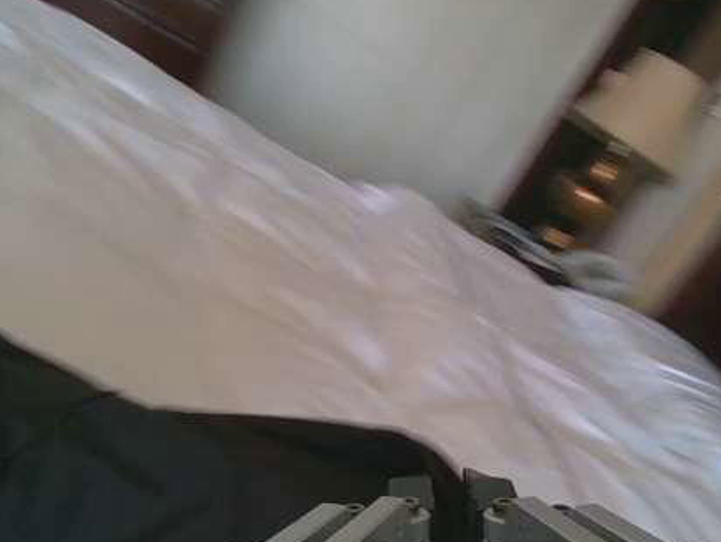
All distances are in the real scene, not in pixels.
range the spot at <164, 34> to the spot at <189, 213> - 222.7 centimeters
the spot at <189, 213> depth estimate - 95.8 centimeters
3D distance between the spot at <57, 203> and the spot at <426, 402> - 46.9 centimeters
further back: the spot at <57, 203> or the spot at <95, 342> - The spot at <57, 203>
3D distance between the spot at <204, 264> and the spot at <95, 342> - 24.6 centimeters
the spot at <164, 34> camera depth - 293.0 centimeters
